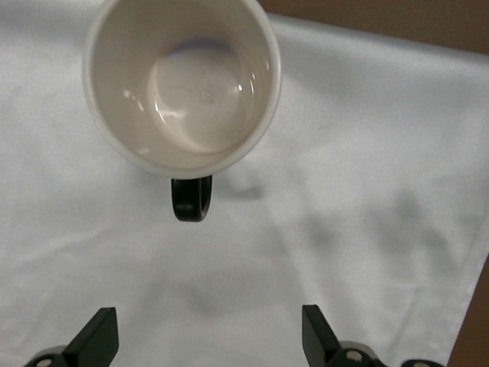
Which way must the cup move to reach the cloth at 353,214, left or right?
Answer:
right
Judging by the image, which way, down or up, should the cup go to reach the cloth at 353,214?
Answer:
down
